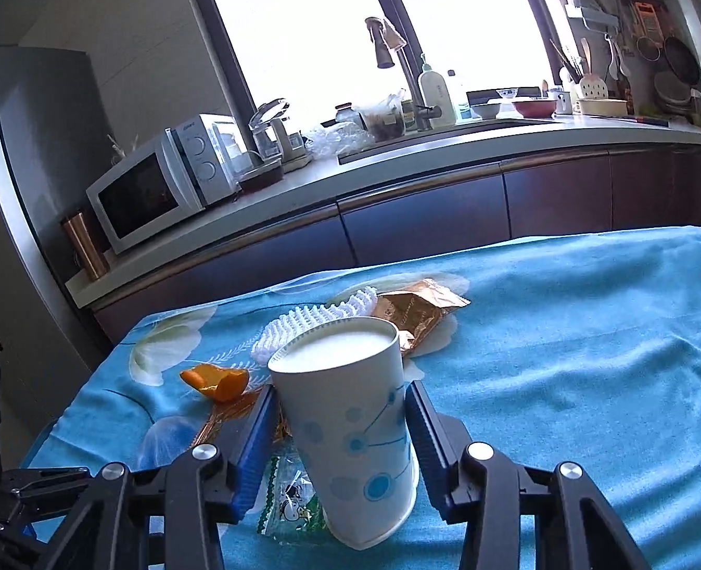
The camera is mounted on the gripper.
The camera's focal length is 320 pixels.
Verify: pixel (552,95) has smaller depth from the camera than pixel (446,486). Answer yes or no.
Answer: no
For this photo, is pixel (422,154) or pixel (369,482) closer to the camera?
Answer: pixel (369,482)
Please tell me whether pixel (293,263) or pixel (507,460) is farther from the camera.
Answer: pixel (293,263)
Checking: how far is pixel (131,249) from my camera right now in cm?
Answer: approx. 78 cm
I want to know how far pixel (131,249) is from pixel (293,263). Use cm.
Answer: approx. 55 cm
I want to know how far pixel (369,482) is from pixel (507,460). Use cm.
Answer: approx. 5 cm
